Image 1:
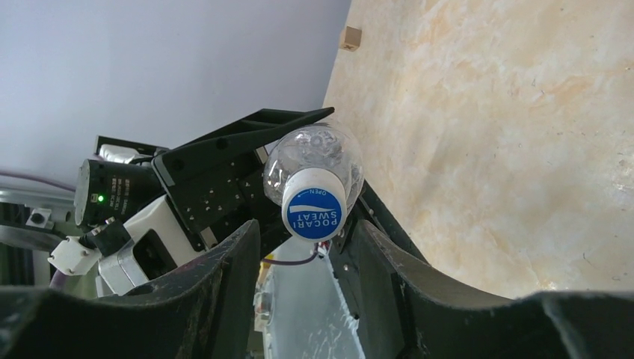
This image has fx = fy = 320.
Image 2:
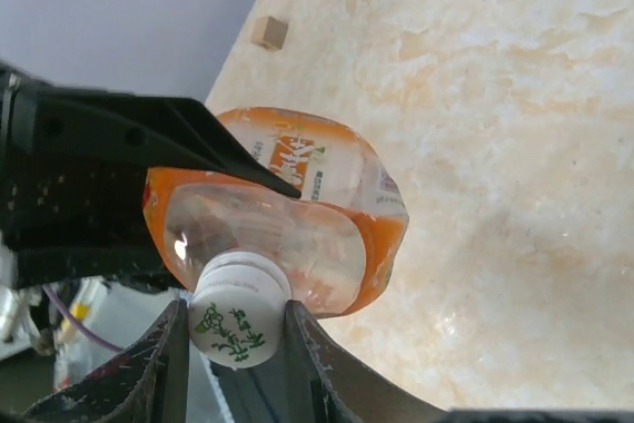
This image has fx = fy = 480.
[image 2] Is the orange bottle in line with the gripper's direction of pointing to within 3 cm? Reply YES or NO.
YES.
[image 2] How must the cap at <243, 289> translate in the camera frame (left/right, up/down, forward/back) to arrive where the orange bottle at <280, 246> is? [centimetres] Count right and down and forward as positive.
1.3, -1.2, 4.3
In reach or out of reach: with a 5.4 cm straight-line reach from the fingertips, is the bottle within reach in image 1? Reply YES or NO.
YES.
